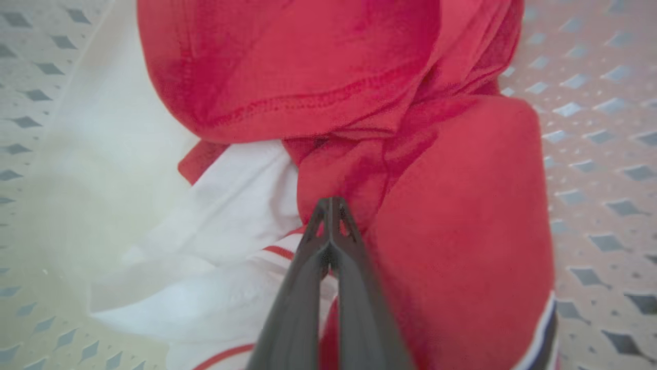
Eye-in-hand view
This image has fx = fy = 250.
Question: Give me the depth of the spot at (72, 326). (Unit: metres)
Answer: I'd estimate 0.114 metres.

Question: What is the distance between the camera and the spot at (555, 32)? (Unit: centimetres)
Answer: Somewhere near 9.6 centimetres.

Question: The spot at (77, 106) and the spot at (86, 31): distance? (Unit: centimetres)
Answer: Roughly 3.2 centimetres in a straight line.

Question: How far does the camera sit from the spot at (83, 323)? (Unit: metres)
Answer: 0.118 metres from the camera.

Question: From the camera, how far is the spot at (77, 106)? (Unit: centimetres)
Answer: Close to 10.3 centimetres.

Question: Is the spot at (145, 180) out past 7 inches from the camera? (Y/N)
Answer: N

